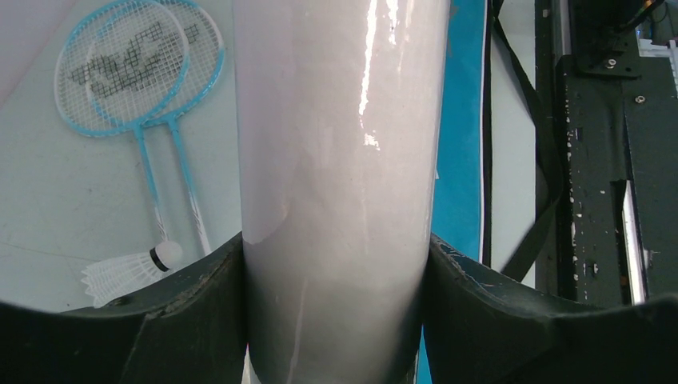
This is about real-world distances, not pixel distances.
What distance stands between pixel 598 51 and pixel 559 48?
43 mm

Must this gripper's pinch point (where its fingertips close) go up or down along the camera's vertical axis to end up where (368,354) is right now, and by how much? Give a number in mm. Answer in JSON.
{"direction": "down", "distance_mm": 28}

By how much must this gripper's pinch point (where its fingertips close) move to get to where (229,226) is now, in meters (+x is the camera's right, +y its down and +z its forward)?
(-0.120, 0.019, 0.226)

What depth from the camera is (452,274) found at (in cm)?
9.5

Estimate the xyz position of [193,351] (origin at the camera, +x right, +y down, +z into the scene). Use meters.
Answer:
(-0.034, 0.036, 0.078)

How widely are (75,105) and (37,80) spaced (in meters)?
0.093

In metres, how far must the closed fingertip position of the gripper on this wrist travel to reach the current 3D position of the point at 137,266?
0.262

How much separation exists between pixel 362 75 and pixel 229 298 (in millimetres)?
73

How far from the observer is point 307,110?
0.080 metres

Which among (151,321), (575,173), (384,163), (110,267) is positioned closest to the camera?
(151,321)

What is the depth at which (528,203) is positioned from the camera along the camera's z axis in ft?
1.178

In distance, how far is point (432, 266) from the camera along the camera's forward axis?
110 millimetres

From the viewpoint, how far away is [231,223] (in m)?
0.377

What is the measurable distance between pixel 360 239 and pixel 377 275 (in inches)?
0.47

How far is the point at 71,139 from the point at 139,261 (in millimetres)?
241

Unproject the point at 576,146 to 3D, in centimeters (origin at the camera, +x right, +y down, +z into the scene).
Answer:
(26.2, -5.2, 37.8)

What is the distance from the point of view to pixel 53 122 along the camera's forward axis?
45.7 cm

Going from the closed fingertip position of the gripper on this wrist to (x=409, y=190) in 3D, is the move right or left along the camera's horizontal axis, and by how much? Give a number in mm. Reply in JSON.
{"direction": "right", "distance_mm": 20}

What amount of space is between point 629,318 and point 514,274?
0.323 metres

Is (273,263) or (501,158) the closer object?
(273,263)

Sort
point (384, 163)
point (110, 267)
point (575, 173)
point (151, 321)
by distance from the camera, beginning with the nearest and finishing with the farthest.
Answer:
point (151, 321) < point (384, 163) < point (110, 267) < point (575, 173)

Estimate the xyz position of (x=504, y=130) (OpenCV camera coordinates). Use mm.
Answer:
(188, -73, 392)

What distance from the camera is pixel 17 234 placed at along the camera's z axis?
0.394m

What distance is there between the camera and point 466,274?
0.303 feet

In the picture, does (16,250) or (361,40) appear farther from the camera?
(16,250)

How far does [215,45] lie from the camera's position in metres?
0.480

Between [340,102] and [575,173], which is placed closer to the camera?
[340,102]
